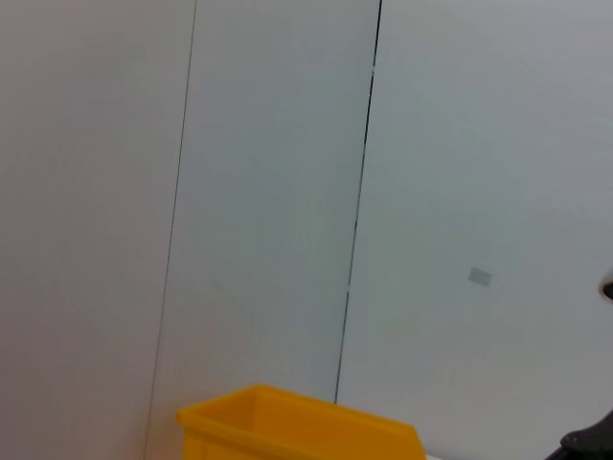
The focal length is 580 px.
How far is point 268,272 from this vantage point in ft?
2.395

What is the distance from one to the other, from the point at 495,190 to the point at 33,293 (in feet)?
1.999

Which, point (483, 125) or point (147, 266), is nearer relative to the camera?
point (147, 266)

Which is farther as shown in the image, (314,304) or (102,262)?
(314,304)

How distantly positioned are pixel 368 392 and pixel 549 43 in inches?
22.03

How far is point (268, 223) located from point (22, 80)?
0.345 metres

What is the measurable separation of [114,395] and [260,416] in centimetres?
16.7

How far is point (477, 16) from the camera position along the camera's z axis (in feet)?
2.756

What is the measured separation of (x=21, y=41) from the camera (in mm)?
431

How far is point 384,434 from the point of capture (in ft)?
1.875

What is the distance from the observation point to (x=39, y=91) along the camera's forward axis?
447mm

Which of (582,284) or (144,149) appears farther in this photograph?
(582,284)

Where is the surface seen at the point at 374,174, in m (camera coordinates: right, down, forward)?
(0.117, -0.089, 0.903)

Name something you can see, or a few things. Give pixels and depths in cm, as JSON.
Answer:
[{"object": "yellow plastic bin", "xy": [296, 430], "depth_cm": 61.4}]

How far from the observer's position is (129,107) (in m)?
0.522

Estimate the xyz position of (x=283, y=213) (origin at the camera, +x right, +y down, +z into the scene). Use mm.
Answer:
(-21, -24, 744)

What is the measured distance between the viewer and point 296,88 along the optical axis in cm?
74.5

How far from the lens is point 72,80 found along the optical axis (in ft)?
1.544
